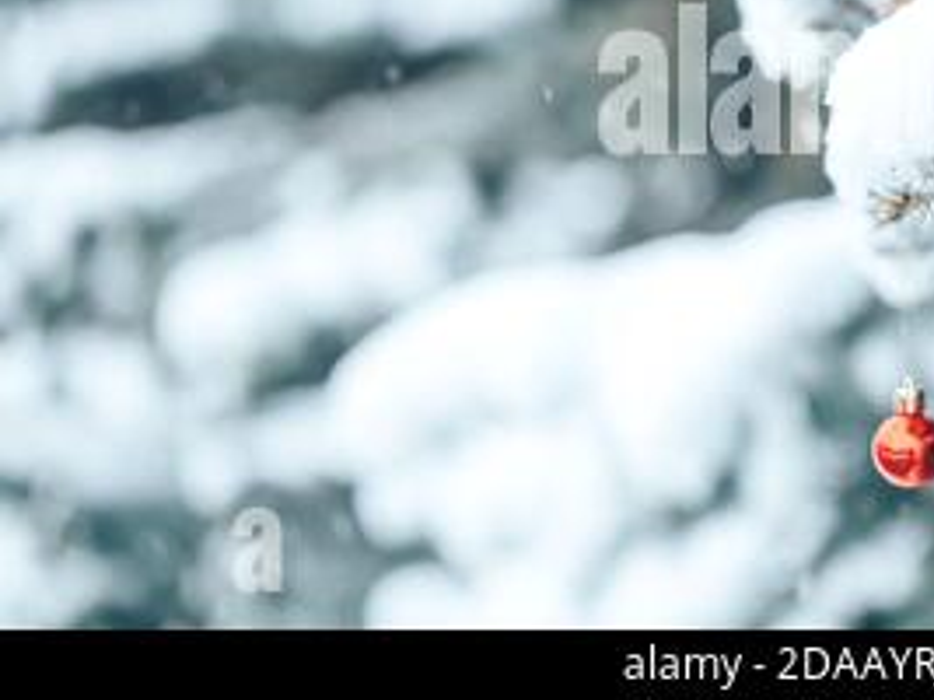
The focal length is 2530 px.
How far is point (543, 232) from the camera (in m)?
1.250
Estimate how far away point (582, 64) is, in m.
1.245
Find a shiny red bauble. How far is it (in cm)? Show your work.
Location: (911, 442)
Opposite edges: (907, 383), (911, 488)
Span in the image = √((911 - 907)² + (488 - 383)²) = 105 px
Physical span ≈ 4.0 cm
Distance from the camera = focal length × physical span / span in the image = 2530 × 4.0 / 105 = 96.4 cm
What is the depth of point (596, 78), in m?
1.245
